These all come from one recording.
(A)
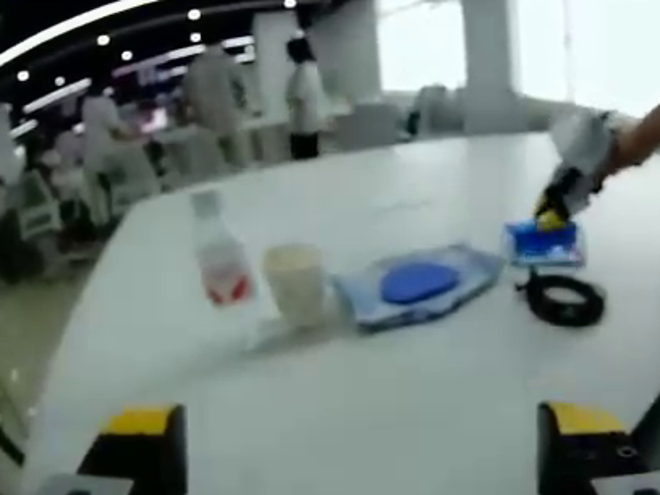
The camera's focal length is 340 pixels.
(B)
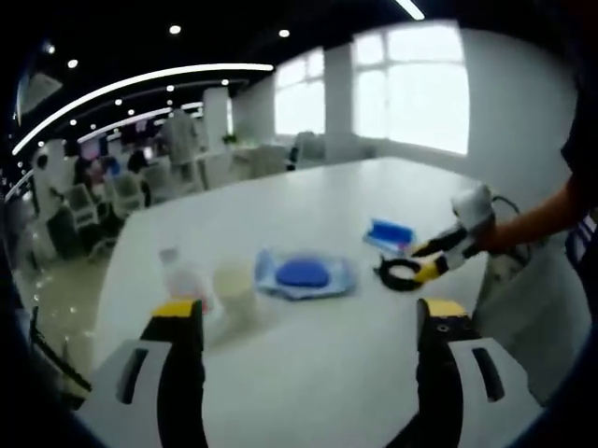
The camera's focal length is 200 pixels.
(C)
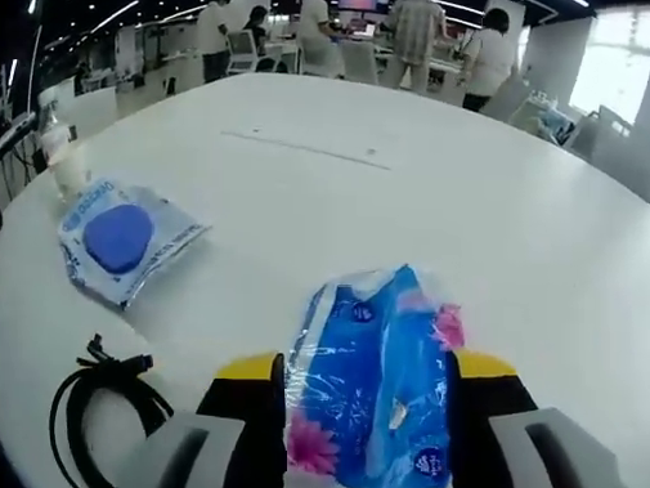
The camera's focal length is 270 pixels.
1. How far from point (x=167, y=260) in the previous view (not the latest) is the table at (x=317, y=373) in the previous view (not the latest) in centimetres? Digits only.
24.6
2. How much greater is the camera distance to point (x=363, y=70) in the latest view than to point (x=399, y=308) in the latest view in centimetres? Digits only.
154.1
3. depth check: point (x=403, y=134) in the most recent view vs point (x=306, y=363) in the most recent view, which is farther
point (x=403, y=134) in the most recent view
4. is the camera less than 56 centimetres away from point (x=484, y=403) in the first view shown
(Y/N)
Y
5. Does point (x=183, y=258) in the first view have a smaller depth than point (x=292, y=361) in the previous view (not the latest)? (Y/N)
N
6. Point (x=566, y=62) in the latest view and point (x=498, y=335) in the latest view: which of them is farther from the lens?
point (x=566, y=62) in the latest view
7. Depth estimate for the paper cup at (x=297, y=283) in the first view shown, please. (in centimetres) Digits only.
34.4
